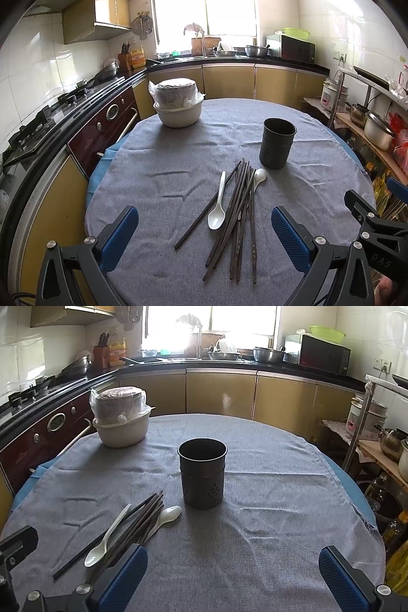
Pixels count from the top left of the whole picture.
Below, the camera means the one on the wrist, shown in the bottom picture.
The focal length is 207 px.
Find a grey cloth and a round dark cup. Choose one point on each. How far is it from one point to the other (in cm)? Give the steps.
Grey cloth: pixel (262, 533), depth ≈ 32.7 cm
Round dark cup: pixel (202, 473), depth ≈ 31.2 cm
Gap in the image plane ≈ 13.5 cm
Depth gap = 32.7 − 31.2 = 1.5 cm
Straight-line distance = √(gap in the image plane² + depth gap²) = √(13.5² + 1.5²) = 13.6 cm
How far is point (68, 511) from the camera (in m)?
0.32
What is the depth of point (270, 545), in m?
0.31
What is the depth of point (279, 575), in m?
0.27
